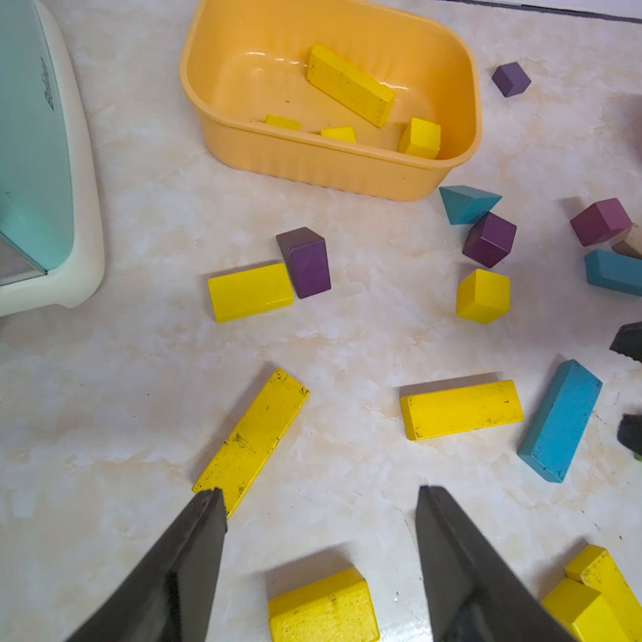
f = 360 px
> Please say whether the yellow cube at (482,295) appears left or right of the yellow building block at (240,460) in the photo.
right
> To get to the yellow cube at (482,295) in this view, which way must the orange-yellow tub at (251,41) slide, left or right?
right
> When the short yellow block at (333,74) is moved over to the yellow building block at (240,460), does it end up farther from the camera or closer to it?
closer
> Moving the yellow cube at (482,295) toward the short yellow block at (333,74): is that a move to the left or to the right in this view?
left
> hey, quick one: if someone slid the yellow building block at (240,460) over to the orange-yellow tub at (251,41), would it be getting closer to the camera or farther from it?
farther
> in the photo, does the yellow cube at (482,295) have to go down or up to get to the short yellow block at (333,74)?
up
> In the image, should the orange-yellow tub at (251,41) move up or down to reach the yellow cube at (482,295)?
down
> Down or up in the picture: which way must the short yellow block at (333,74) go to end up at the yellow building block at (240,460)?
down
